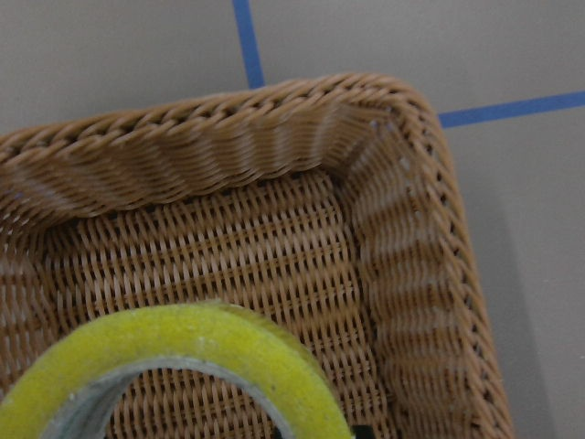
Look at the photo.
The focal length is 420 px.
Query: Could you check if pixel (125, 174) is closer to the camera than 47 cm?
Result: yep
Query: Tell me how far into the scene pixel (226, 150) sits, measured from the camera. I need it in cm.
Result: 21
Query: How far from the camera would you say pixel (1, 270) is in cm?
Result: 21
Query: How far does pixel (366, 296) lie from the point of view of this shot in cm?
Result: 25
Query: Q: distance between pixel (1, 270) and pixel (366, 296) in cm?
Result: 19
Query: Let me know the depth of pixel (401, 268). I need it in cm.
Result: 22
